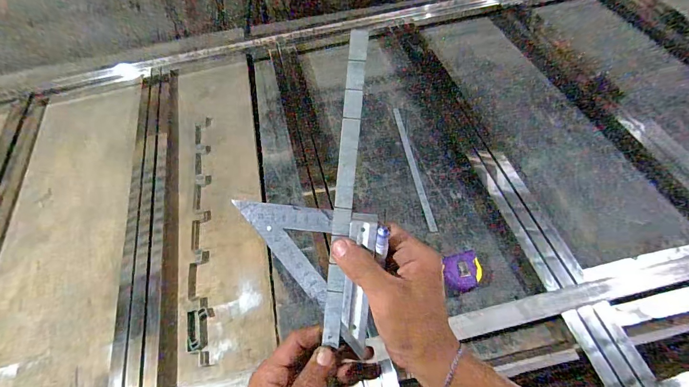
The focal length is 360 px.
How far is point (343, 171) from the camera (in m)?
0.308
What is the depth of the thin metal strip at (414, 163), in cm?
88.2
